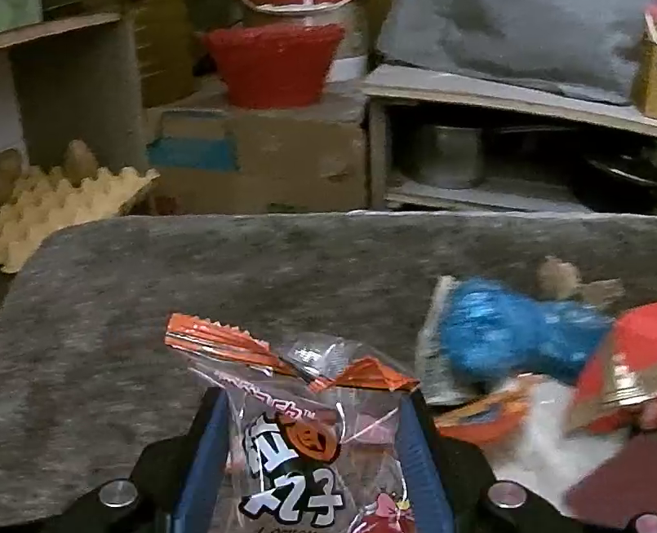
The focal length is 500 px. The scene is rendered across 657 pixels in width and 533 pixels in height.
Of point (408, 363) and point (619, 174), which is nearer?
point (408, 363)

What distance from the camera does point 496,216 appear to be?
17.49 inches

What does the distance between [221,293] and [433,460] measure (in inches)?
11.04

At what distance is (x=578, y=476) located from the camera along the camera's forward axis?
201mm

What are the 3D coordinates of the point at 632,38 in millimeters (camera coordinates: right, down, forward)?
(514, -386, 675)

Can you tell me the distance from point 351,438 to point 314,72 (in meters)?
0.732

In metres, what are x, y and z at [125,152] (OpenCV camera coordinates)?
(-0.320, -0.182, 0.740)

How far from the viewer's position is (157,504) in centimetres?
7.2

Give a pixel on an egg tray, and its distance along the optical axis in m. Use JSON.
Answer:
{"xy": [41, 216], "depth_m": 0.624}

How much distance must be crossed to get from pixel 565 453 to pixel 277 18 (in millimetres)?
881

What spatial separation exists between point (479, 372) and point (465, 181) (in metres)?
0.729

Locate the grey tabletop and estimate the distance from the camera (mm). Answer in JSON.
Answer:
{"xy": [178, 287], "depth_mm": 357}

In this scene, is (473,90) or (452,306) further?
(473,90)

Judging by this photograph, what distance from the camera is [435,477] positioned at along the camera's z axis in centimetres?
8.4

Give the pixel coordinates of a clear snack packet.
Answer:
[310, 475]

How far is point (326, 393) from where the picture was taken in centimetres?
11.9

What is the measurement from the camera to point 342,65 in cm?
91.9

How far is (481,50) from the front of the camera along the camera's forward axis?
81.6cm

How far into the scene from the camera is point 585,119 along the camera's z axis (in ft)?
2.228

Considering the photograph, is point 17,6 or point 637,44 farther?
point 637,44
